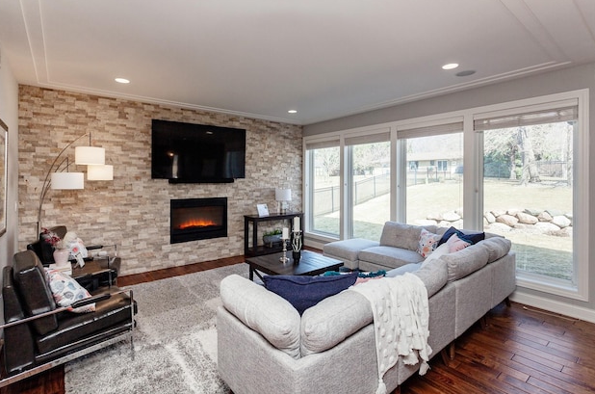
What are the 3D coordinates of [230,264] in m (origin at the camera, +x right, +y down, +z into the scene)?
(-1.16, 1.17, 5.27)

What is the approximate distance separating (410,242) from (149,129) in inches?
170

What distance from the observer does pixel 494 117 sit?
3.91 m

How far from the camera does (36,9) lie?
2.19 meters

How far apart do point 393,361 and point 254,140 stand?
4969mm

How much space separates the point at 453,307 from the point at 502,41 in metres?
2.36

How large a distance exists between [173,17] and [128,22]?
0.39 m

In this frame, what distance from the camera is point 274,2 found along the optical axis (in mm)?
2135

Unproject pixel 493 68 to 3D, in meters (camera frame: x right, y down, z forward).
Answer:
(2.15, -1.41, 3.40)

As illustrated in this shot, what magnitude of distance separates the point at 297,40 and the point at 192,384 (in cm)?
288

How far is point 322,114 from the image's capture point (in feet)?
18.8

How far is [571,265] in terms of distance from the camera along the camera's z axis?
3.52m

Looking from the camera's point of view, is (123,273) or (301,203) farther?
(301,203)

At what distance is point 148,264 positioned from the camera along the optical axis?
4868 millimetres

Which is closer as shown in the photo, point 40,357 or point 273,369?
point 273,369

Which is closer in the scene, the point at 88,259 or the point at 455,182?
the point at 88,259

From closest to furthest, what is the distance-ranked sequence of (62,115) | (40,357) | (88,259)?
(40,357) < (88,259) < (62,115)

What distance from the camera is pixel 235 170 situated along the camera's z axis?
5706 millimetres

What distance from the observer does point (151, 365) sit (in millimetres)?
2385

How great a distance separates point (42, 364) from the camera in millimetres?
2062

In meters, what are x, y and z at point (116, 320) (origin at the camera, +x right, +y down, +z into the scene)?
(-1.47, 1.00, 2.46)

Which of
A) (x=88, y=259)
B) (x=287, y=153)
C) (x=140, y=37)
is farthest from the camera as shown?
(x=287, y=153)

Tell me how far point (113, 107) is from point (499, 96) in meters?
5.29
